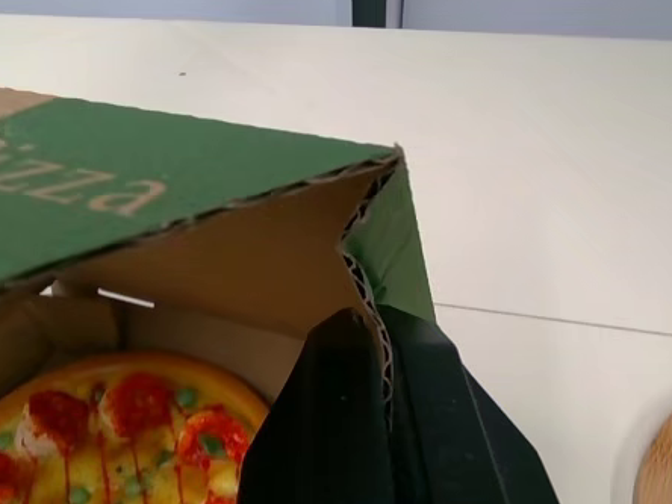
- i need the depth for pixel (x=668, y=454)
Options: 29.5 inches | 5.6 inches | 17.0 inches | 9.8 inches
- 9.8 inches
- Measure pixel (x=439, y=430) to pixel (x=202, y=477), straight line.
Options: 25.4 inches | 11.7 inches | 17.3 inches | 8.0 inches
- 8.0 inches
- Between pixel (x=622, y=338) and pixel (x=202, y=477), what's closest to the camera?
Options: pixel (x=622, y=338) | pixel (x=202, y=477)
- pixel (x=202, y=477)
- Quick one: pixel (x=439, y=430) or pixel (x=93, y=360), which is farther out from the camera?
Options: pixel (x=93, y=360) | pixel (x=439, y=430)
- pixel (x=93, y=360)
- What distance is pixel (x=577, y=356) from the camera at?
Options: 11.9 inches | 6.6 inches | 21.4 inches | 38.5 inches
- 11.9 inches
